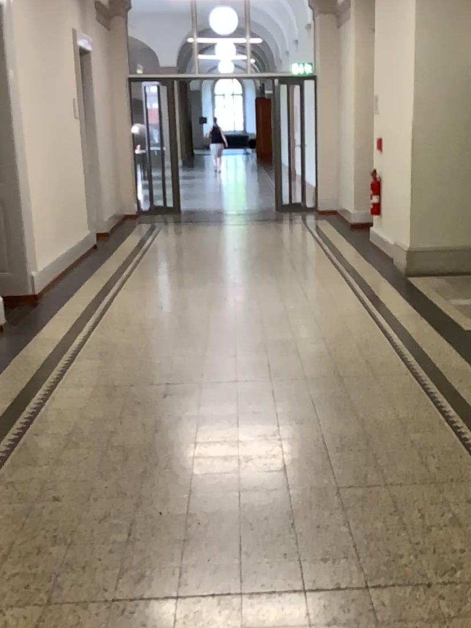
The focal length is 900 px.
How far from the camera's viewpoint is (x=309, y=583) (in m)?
2.87

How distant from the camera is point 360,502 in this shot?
11.4ft

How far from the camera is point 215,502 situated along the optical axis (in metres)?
3.53

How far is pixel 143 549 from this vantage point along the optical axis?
315 cm

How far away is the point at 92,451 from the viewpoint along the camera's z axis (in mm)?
4122

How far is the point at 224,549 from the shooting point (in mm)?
3125
